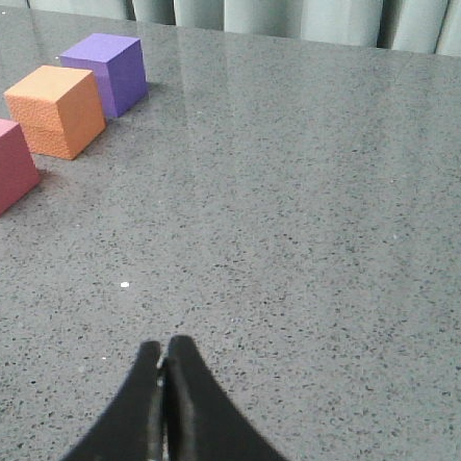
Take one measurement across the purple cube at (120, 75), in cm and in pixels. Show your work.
Actual size ≈ 8.1 cm
Opposite edges: (88, 38), (141, 98)
Size in pixels = √((141 − 88)² + (98 − 38)²) = 80 px
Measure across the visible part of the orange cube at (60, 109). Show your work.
Actual size ≈ 8.8 cm
Opposite edges: (38, 69), (82, 149)
Size in pixels = √((82 − 38)² + (149 − 69)²) = 91 px
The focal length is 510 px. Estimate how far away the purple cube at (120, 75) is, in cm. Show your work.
Depth = focal length × actual size ÷ size in pixels = 510 × 8.1 ÷ 80 = 51.6 cm
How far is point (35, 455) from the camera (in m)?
0.267
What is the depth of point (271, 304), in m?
0.323
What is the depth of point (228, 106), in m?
0.522
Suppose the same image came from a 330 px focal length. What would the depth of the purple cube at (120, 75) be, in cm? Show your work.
Depth = focal length × actual size ÷ size in pixels = 330 × 8.1 ÷ 80 = 33.4 cm
